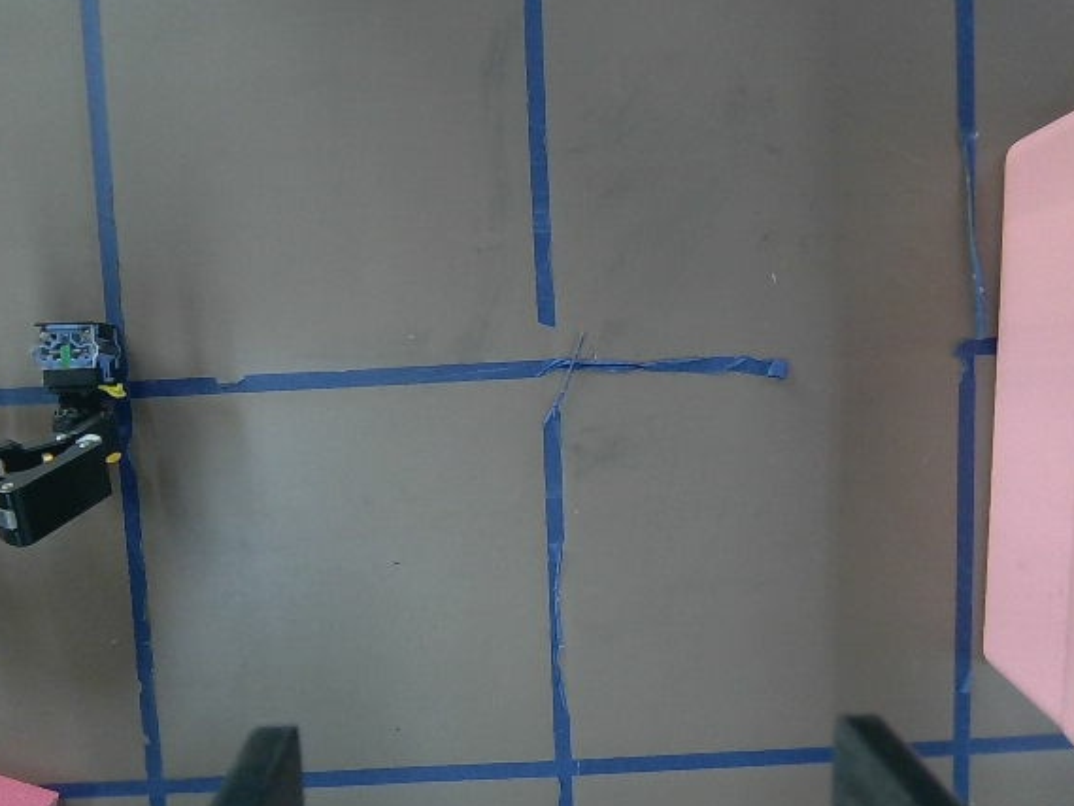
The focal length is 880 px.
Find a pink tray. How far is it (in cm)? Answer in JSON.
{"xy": [1044, 440], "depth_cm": 44.7}
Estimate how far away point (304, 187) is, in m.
0.488
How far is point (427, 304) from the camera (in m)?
0.494
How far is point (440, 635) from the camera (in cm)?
51.0
